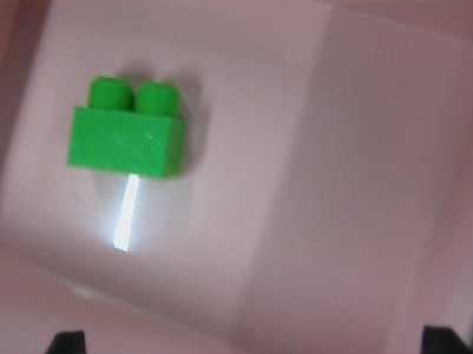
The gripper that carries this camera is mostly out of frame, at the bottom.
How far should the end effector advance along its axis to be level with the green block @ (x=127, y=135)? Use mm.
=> 170 mm.
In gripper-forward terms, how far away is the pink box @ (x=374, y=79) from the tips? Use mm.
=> 173 mm.
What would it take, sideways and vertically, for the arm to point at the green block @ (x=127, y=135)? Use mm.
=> Left by 61 mm, up by 44 mm.
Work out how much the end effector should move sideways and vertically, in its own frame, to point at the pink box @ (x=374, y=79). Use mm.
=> Right by 84 mm, up by 77 mm.
